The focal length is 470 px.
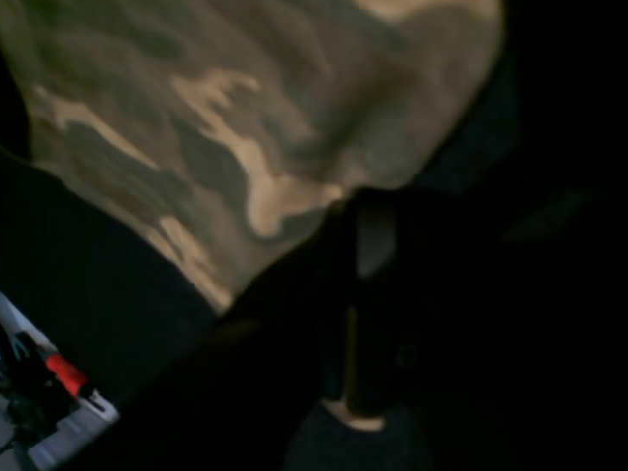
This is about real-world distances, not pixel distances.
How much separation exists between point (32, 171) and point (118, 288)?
0.262 feet

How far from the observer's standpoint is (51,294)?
0.391m

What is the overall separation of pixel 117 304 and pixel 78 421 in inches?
12.04

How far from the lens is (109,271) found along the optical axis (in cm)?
26.6

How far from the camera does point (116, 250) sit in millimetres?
245

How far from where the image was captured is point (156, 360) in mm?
285

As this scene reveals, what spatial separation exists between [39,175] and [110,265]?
6.3 centimetres

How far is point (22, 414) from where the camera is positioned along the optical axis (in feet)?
1.811

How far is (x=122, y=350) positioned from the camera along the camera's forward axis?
12.78 inches

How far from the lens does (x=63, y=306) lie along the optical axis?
38.1cm

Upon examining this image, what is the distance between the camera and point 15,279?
45.6 cm

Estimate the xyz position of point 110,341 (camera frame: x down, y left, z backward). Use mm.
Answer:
(74, 138, -335)

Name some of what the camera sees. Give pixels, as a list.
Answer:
- cloth [224, 110]

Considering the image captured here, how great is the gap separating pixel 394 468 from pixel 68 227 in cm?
22.5

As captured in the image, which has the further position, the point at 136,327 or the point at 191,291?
the point at 136,327

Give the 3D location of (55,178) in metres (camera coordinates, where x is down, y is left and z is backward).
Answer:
(-0.028, 0.130, -0.255)
